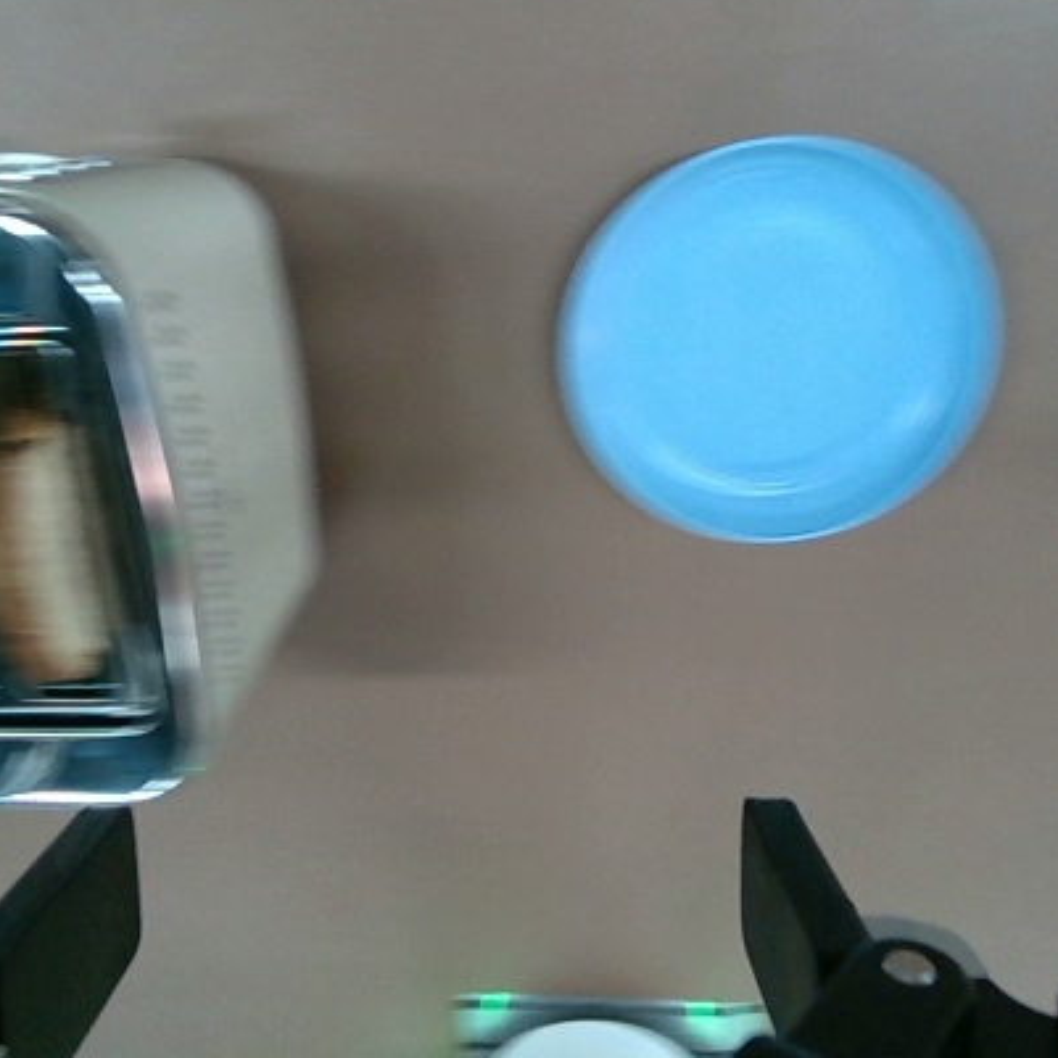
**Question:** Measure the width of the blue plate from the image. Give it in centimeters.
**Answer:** 20.8 centimetres

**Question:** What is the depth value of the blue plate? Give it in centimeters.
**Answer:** 49.7 centimetres

